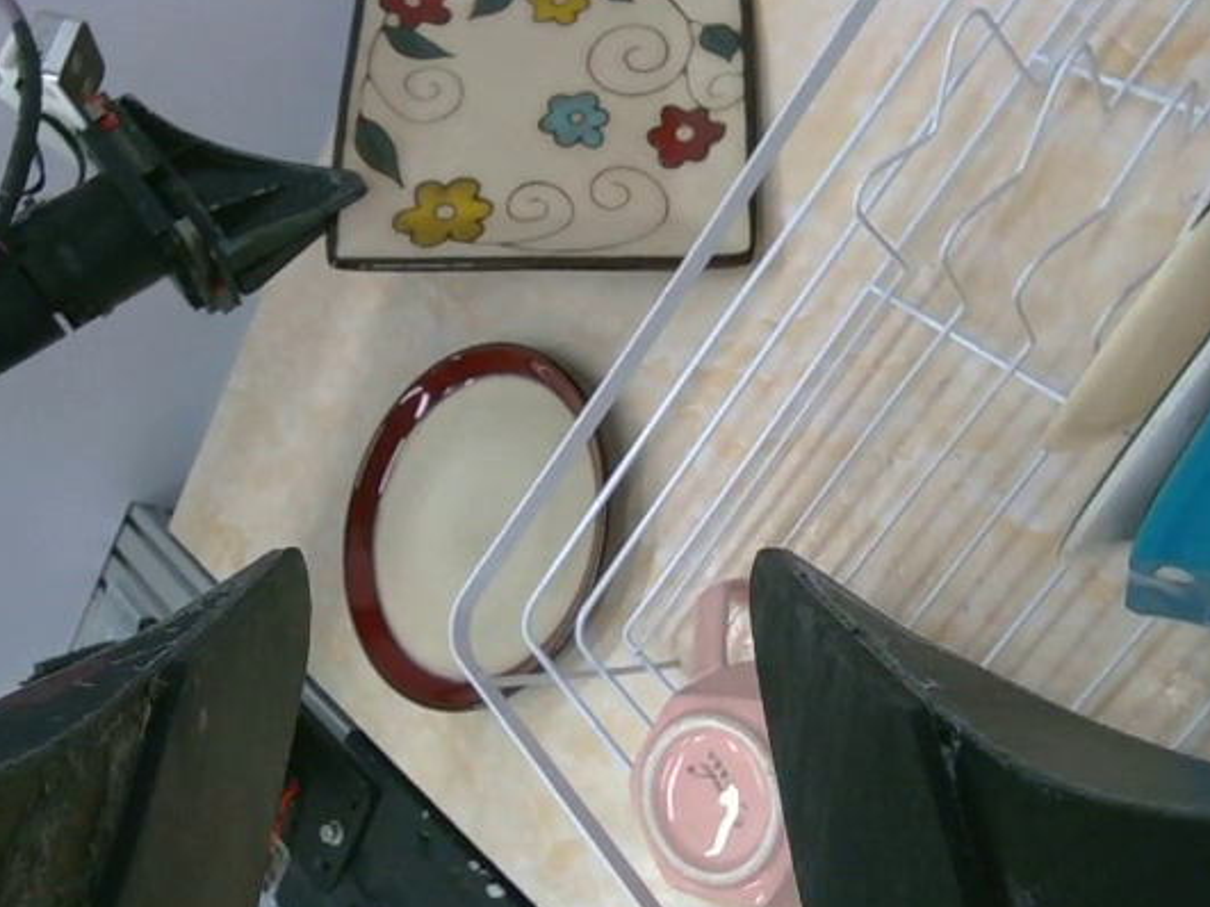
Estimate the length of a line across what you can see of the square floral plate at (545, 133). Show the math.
True size: about 21.7 cm
Edges: (342, 100), (755, 100)
Apparent size = 755 - 342 = 413 px
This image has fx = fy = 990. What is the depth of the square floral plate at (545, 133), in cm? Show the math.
Depth = focal length * true size / apparent size = 990 * 21.7 / 413 = 52.0 cm
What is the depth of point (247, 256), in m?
0.47
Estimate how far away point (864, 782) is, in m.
0.10
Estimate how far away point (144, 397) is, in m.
0.81
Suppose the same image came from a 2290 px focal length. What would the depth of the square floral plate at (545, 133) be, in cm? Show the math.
Depth = focal length * true size / apparent size = 2290 * 21.7 / 413 = 120.3 cm
